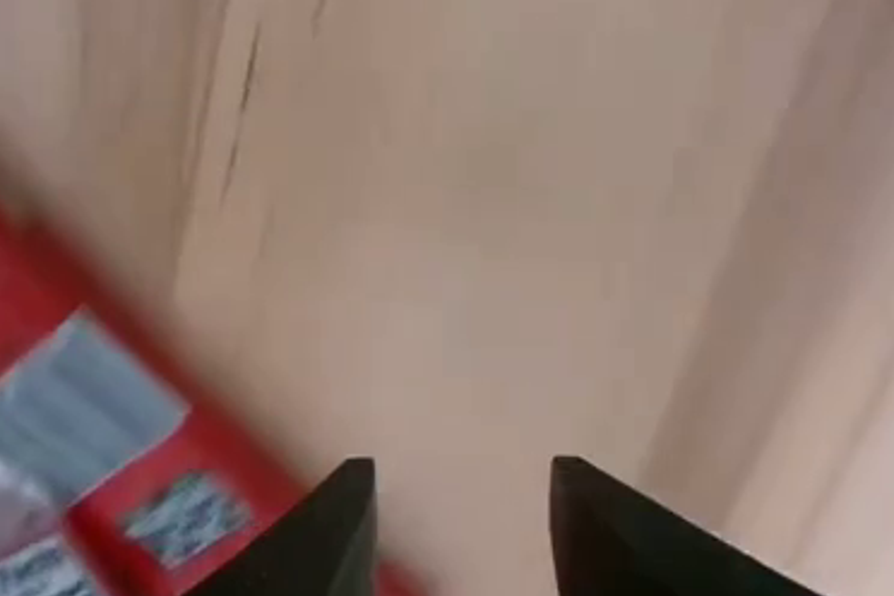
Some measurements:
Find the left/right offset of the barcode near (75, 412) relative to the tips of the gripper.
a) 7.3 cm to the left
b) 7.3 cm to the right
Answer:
a)
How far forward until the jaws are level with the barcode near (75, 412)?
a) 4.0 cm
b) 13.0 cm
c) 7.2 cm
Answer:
a)
